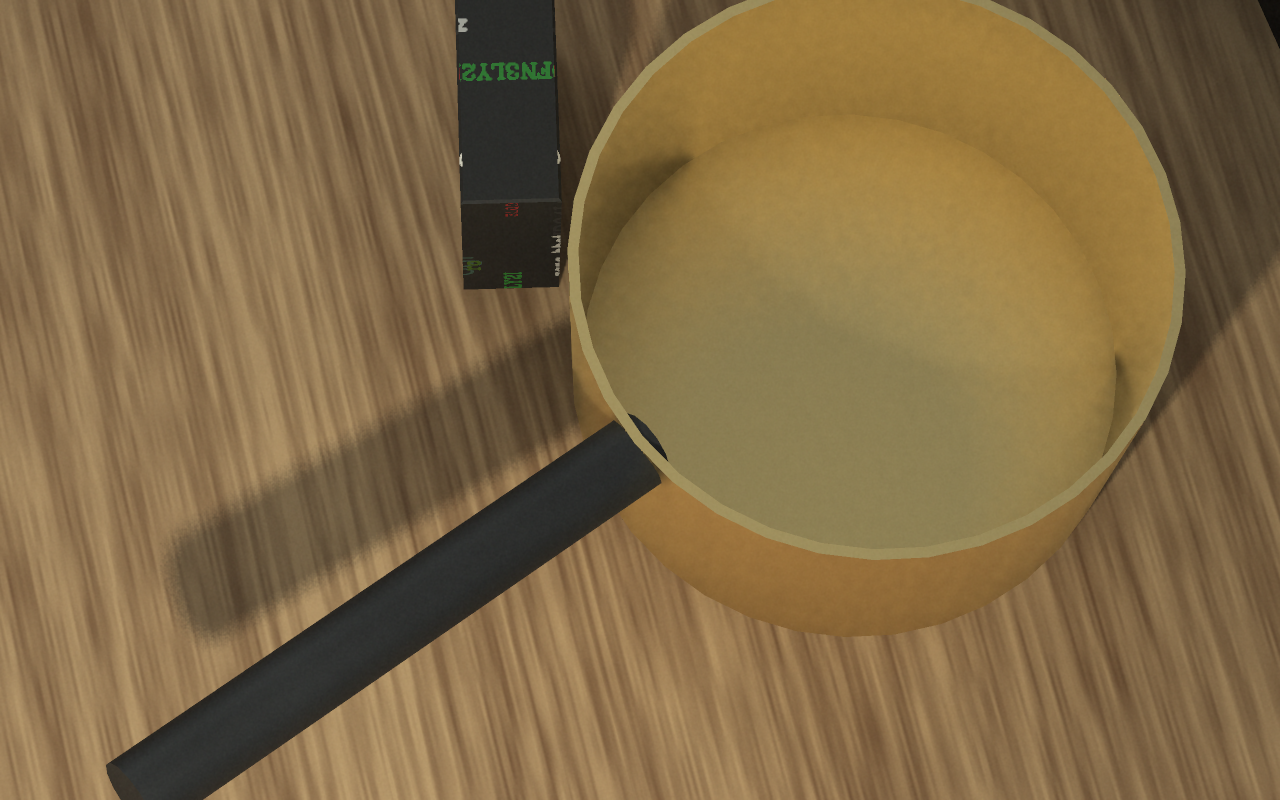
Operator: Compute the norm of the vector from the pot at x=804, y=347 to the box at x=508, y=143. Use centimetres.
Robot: 11.9
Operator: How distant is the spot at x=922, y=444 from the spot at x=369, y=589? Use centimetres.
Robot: 20.1
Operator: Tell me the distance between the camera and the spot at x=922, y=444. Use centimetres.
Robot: 115.0
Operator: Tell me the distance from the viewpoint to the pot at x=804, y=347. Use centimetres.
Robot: 115.8
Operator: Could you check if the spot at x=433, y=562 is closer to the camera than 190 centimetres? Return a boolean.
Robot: True
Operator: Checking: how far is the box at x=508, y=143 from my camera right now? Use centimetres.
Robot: 109.9
